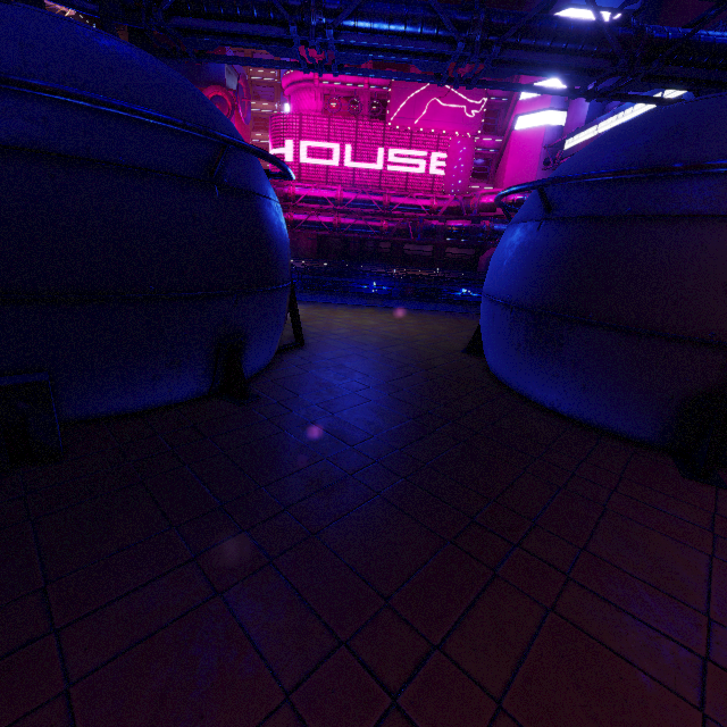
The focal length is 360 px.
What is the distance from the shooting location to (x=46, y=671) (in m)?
2.14

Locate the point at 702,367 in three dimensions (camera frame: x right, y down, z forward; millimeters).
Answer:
(4358, 51, 4672)

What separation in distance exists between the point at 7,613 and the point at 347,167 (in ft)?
140

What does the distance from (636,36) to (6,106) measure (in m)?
15.7

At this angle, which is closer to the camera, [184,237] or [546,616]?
[546,616]

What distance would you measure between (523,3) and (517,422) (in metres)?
56.4

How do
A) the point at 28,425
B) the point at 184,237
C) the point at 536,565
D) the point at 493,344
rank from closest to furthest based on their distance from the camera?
the point at 536,565 → the point at 28,425 → the point at 184,237 → the point at 493,344

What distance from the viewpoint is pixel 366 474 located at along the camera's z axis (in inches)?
167

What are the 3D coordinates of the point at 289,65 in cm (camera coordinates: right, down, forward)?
(-266, -1065, 1298)

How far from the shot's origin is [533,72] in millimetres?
12195

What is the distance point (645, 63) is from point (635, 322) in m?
11.8

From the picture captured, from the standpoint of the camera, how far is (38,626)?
2.38m

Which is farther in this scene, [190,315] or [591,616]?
[190,315]

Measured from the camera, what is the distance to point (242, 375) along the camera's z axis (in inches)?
230

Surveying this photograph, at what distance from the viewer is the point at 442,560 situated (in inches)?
124

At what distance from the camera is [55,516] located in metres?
3.28

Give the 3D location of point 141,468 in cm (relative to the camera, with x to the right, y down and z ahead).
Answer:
(-246, 116, 403)

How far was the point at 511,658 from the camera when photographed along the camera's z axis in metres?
2.41

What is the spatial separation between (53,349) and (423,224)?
34.1 meters

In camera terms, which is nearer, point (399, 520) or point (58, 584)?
point (58, 584)

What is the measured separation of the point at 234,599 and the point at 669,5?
50.7 m

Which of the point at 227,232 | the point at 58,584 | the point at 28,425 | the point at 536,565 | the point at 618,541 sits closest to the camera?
the point at 58,584

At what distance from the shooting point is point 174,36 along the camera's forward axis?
39.0 feet
